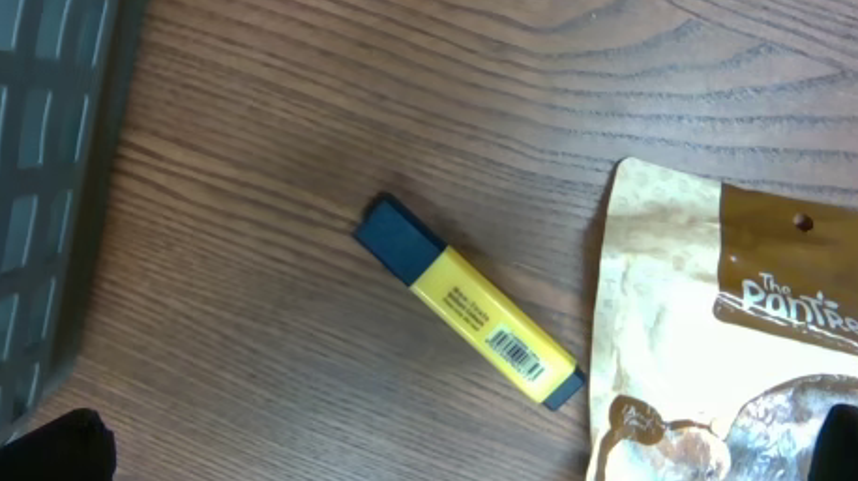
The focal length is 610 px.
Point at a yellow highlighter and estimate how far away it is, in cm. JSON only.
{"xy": [409, 249], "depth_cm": 25.1}
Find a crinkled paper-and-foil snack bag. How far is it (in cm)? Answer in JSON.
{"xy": [789, 307], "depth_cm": 22.3}
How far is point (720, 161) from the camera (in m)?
0.25
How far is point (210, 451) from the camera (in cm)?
29.1
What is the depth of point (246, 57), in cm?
26.3
